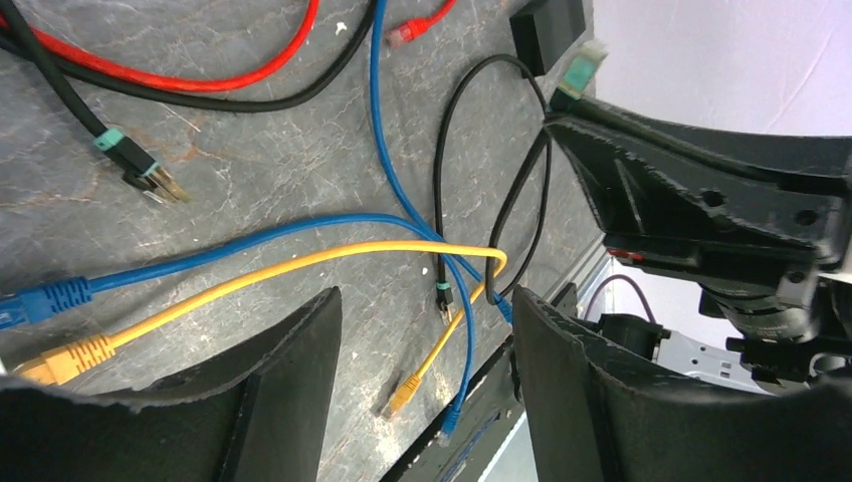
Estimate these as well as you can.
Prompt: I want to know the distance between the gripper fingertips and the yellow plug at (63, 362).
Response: 16 centimetres.

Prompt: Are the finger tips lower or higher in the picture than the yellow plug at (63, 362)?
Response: Higher.

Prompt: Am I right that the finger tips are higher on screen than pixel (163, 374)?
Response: Yes.

